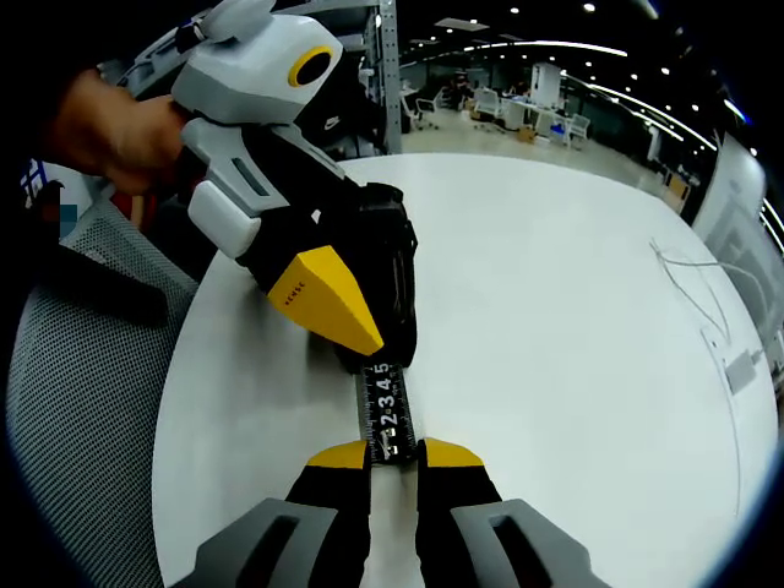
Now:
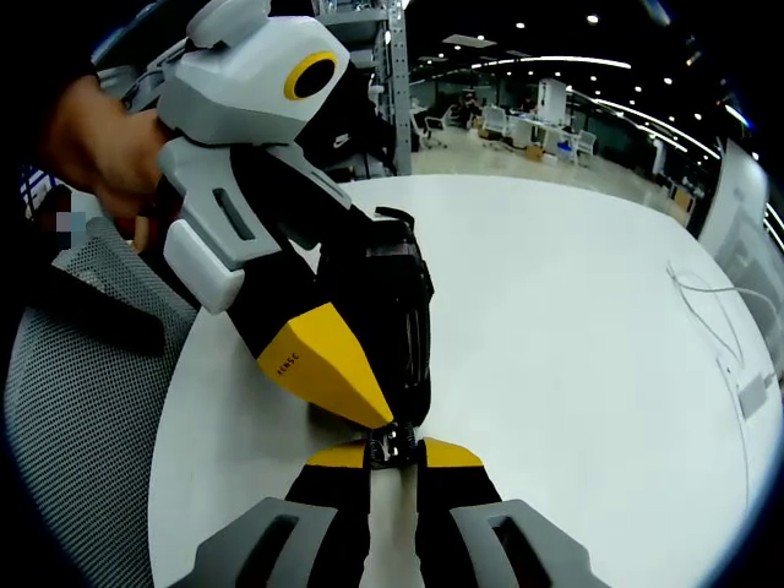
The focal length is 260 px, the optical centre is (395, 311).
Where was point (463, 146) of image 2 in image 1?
[454, 127]
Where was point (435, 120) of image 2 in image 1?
[426, 102]
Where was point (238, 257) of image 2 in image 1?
[256, 208]
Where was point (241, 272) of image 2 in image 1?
[259, 219]
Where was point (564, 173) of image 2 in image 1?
[556, 155]
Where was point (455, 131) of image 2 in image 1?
[446, 113]
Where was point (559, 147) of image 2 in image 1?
[552, 130]
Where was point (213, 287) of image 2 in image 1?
[235, 231]
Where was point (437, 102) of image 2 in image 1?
[429, 84]
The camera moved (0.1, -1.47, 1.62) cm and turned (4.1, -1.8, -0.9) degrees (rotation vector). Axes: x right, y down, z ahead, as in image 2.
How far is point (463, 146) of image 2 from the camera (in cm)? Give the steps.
Same point in image 1: (454, 127)
Lens distortion: too large to triangulate
Depth by eye ≈ 309.5 cm
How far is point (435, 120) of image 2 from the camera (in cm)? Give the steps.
Same point in image 1: (426, 102)
Lens distortion: too large to triangulate
Depth by eye ≈ 270.3 cm
